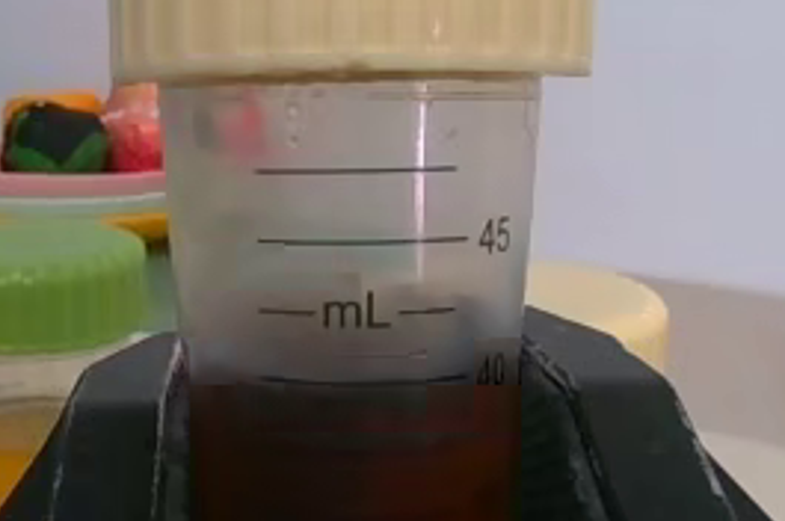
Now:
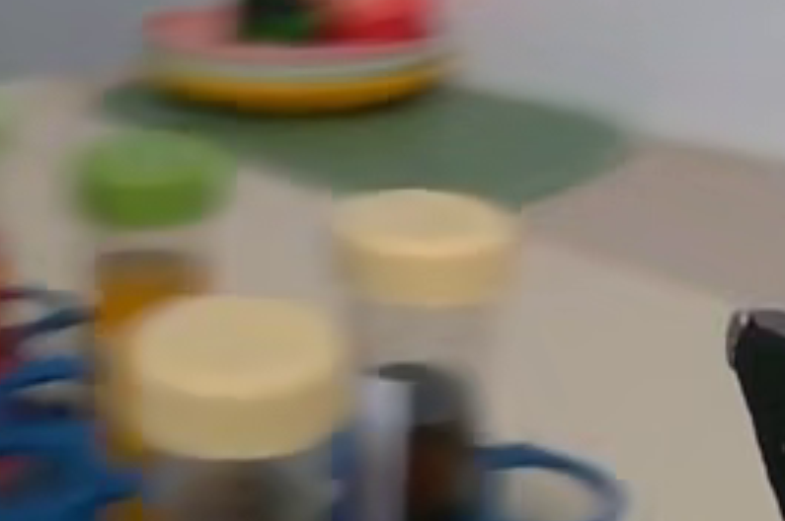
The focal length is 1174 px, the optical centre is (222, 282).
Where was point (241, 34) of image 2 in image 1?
[13, 166]
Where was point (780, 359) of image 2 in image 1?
on the gripper
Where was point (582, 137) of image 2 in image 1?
hidden
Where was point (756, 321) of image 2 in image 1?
on the gripper
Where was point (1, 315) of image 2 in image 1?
out of view
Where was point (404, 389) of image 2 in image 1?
out of view
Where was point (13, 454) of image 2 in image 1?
out of view
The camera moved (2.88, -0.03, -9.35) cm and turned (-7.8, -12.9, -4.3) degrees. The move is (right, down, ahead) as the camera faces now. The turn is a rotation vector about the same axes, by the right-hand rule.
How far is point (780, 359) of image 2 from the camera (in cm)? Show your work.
In image 1: it moves with the camera, so can't triangulate
Depth ≈ 9.2 cm
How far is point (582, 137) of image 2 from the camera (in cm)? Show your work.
In image 1: hidden, so can't triangulate
Depth ≈ 68.6 cm
